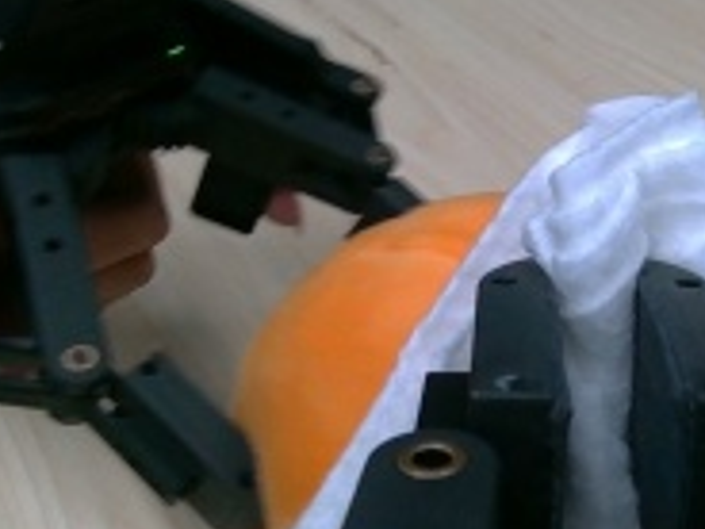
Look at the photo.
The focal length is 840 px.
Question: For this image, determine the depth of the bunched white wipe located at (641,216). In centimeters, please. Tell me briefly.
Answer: I'd estimate 10.8cm.

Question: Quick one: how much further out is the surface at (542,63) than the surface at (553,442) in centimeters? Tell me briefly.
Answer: 32.9cm farther.

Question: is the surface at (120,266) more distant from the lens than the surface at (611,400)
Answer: Yes.

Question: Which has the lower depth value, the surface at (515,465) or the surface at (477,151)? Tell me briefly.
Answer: The surface at (515,465), it seems.

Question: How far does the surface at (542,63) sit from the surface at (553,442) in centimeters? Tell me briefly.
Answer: My estimate is 35.6cm.

